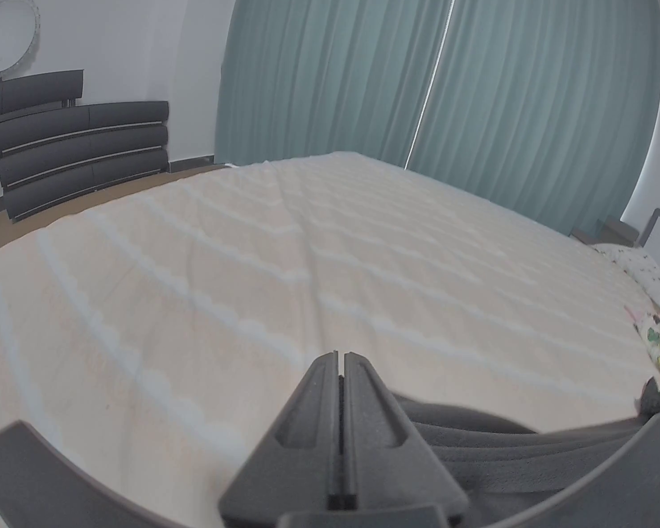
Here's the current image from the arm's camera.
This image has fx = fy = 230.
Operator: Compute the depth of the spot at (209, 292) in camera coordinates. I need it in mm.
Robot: 196 millimetres.
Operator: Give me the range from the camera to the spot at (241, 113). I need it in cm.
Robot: 155.5 centimetres.
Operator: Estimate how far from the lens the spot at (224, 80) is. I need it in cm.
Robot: 143.4 centimetres.
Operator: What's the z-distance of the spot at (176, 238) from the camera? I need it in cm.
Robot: 24.5 centimetres.
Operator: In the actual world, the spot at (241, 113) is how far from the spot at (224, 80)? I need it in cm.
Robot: 33.3 centimetres.
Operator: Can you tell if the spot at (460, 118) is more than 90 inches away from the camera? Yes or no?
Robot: No.
